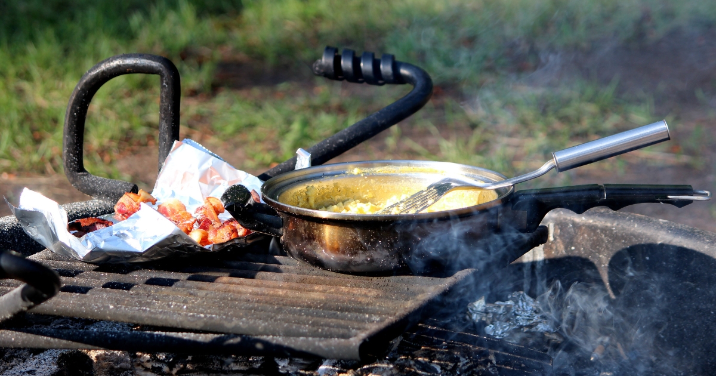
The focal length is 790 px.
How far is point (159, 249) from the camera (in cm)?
71.4
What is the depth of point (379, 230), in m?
0.657
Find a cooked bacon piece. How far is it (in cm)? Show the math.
Location: (87, 225)
Edges: (67, 229), (111, 221)
Span in pixels = √((111 − 67)² + (229 − 221)²) = 45 px
Real span ≈ 4.4 cm
Distance from the camera = focal length × real span ÷ span in pixels = 790 × 4.4 ÷ 45 = 77.2 cm
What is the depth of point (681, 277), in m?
0.795
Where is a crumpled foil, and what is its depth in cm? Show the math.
Location: (145, 223)
Edges: (33, 239), (261, 182)
Span in pixels = √((261 − 33)² + (239 − 182)²) = 235 px
Real span ≈ 22.1 cm
Distance from the camera = focal length × real span ÷ span in pixels = 790 × 22.1 ÷ 235 = 74.3 cm
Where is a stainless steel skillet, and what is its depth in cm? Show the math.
Location: (415, 228)
Edges: (243, 225), (698, 196)
Span in pixels = √((698 − 243)² + (225 − 196)²) = 456 px
Real span ≈ 39.6 cm
Distance from the camera = focal length × real span ÷ span in pixels = 790 × 39.6 ÷ 456 = 68.6 cm
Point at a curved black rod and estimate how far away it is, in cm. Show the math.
Location: (369, 122)
Edges: (261, 179), (432, 80)
Span in pixels = √((432 − 261)² + (179 − 80)²) = 198 px
Real span ≈ 23.3 cm
Distance from the camera = focal length × real span ÷ span in pixels = 790 × 23.3 ÷ 198 = 93.0 cm
